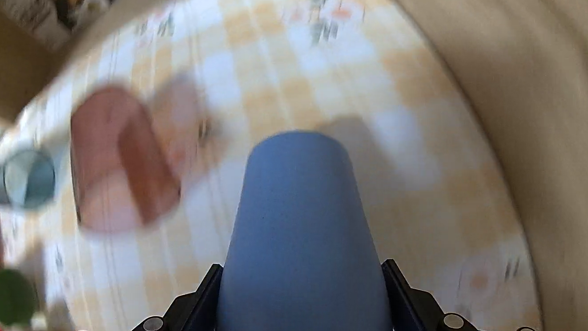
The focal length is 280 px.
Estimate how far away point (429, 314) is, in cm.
7.6
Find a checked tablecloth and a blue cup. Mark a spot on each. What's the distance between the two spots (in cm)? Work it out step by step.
Checked tablecloth: pixel (261, 53), depth ≈ 18.9 cm
Blue cup: pixel (304, 262), depth ≈ 8.3 cm
Gap across the image ≈ 13.7 cm
Depth gap = 18.9 − 8.3 = 10.6 cm
Straight-line distance = √(gap across the image² + depth gap²) = √(13.7² + 10.6²) = 17.3 cm
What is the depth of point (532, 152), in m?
0.109
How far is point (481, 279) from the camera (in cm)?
13.4
